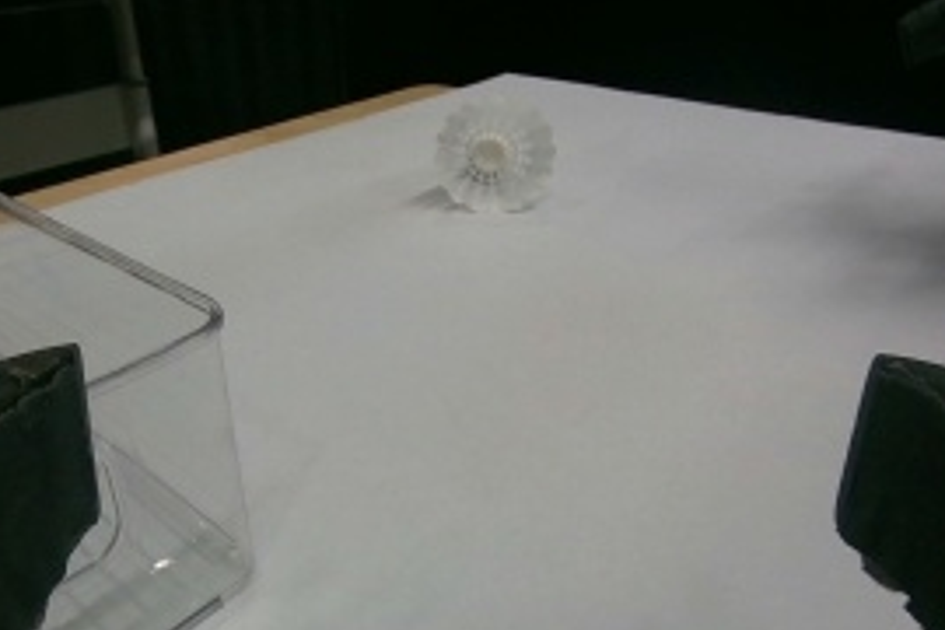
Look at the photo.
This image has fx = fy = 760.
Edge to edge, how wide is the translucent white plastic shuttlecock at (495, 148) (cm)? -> Approximately 6.4 centimetres.
